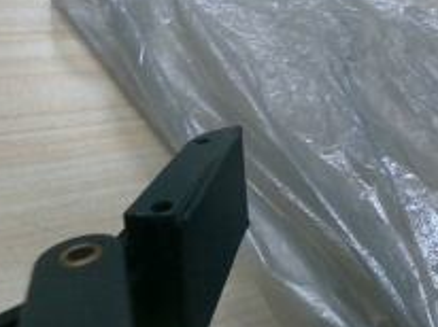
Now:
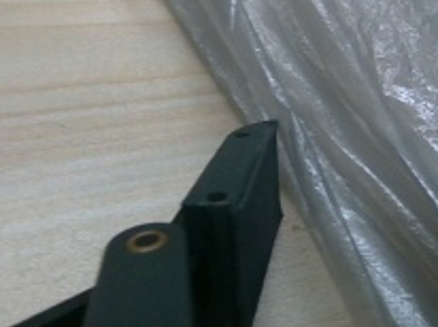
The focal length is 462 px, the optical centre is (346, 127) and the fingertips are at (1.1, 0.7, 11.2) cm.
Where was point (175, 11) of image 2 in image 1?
[105, 64]
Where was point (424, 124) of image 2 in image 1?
[309, 139]
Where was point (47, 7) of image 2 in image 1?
[0, 62]
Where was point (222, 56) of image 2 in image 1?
[138, 92]
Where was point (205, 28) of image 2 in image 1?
[126, 74]
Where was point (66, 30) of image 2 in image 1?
[15, 78]
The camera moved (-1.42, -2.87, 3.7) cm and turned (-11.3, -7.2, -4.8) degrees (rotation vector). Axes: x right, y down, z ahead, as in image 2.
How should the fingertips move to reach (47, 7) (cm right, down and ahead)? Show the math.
Same point in image 1: (0, 62)
Lens distortion: small
Corrected for the turn = (0, 62) rotated by (11.3, 7.2, 4.8) degrees = (78, -52)
Shift in y = -52 − 7 = -59 px
Pixels from centre = -52 − 127 = -179 px
Depth = (focal length × move down − pixels from centre × move ahead) / shift = (462 × (-2.87) − (-179) × 3.7) / (-59) = (-1325.94 − (-662.3)) / (-59) = -663.64 / (-59) = 11.2 cm
Right of the camera = (x − centre x) × depth / focal length = (47 − 346) × 11.2 / 462 = -7.2 cm
Down from the camera = (y − centre y) × depth / focal length = (7 − 127) × 11.2 / 462 = -2.9 cm
Offset = (right, down, depth) − fingertips = (-7.2, -2.9, 11.2) − (1.1, 0.7, 11.2) = (-8.3, -3.6, 0.0) cm
Between the fingers? no
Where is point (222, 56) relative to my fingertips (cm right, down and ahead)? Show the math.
Same point in image 1: (138, 92)
Lens distortion: small
Corrected for the turn = (138, 92) rotated by (11.3, 7.2, 4.8) degrees = (205, -13)
Shift in y = -13 − 56 = -69 px
Pixels from centre = -13 − 127 = -140 px
Depth = (focal length × move down − pixels from centre × move ahead) / shift = (462 × (-2.87) − (-140) × 3.7) / (-69) = (-1325.94 − (-518)) / (-69) = -807.94 / (-69) = 11.7 cm
Right of the camera = (x − centre x) × depth / focal length = (222 − 346) × 11.7 / 462 = -3.1 cm
Down from the camera = (y − centre y) × depth / focal length = (56 − 127) × 11.7 / 462 = -1.8 cm
Offset = (right, down, depth) − fingertips = (-3.1, -1.8, 11.7) − (1.1, 0.7, 11.2) = (-4.2, -2.5, 0.5) cm
Between the fingers? no
